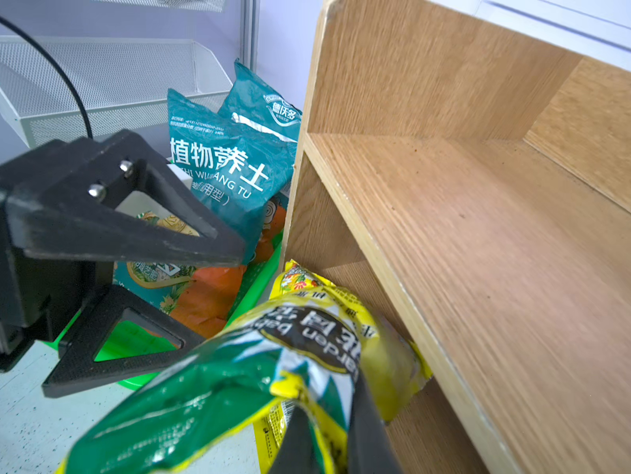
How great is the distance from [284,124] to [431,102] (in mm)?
301

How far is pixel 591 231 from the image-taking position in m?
0.169

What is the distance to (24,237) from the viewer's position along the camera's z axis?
0.104 m

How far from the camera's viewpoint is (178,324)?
209 mm

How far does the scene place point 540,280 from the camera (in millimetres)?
126

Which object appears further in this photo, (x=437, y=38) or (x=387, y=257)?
(x=437, y=38)

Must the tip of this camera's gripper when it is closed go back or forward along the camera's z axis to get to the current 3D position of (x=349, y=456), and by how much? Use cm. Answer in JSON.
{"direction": "back", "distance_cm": 3.2}

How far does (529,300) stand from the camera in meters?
0.116

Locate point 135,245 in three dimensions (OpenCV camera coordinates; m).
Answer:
(-0.076, 0.003, 0.118)

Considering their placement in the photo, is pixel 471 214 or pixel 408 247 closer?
pixel 408 247

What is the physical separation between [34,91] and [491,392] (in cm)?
65.5

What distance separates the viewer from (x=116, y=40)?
1.588 feet

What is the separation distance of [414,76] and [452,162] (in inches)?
2.53

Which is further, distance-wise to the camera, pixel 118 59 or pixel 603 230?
pixel 118 59

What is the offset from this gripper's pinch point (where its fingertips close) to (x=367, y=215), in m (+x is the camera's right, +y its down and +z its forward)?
(0.020, -0.059, 0.037)

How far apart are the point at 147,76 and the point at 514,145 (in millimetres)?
644

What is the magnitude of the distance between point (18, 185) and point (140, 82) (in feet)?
1.872

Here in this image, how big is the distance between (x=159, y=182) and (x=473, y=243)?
0.169 meters

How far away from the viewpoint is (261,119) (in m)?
0.456

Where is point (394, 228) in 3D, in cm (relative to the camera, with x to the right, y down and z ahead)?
(3.9, -0.4, 13.0)

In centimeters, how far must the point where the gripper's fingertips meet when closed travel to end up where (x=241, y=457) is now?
31.0

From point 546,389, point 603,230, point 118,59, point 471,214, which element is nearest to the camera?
point 546,389

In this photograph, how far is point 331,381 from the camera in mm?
74

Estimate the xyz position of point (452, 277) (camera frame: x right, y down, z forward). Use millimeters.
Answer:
(62, 17, 115)

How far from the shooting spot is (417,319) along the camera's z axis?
100mm

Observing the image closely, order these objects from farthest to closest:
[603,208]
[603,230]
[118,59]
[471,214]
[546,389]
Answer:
[118,59] > [603,208] > [603,230] > [471,214] > [546,389]

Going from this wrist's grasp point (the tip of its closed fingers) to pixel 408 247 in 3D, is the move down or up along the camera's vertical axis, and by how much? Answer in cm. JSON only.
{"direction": "up", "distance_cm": 4.5}
